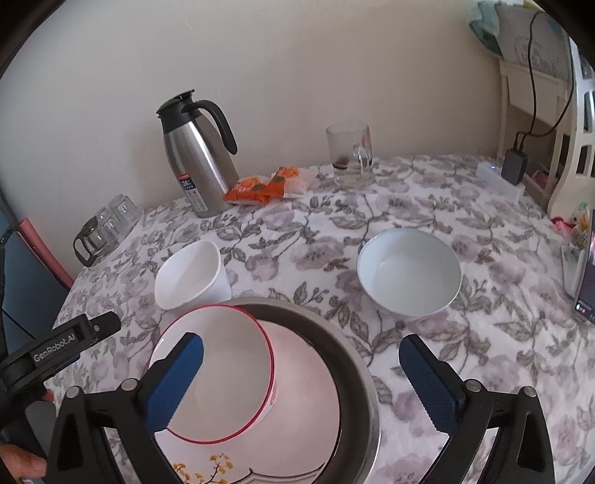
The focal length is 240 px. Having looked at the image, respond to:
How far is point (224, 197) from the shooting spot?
473 mm

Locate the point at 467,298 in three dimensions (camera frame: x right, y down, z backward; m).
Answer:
(0.204, 0.062, -0.224)

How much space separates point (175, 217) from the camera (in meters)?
0.554

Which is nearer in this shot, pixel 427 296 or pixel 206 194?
pixel 427 296

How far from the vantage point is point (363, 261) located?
0.246 metres

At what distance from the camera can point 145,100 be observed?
1.482 ft

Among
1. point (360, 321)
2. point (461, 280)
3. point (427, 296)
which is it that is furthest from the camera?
point (360, 321)

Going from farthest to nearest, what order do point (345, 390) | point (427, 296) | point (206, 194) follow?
point (206, 194)
point (427, 296)
point (345, 390)

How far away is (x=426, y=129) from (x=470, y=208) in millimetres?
265

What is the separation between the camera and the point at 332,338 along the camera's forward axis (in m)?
0.183

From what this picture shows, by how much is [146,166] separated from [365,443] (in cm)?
78.5

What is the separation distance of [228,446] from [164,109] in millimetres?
526

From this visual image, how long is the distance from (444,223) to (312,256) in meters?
0.215

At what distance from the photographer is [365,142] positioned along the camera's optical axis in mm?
379

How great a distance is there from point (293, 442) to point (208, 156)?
0.474 m

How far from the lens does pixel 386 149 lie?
1.713 feet

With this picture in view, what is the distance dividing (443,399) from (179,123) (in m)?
0.510

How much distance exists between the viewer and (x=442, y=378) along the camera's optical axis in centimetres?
6.3

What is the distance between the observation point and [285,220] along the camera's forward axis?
40.7 centimetres

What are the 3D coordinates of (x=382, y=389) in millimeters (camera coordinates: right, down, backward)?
(83, 140, -185)

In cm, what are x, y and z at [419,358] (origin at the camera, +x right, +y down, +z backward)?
(5.1, 4.7, -7.9)

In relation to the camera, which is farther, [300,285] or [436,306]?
[300,285]

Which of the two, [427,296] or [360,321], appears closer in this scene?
[427,296]
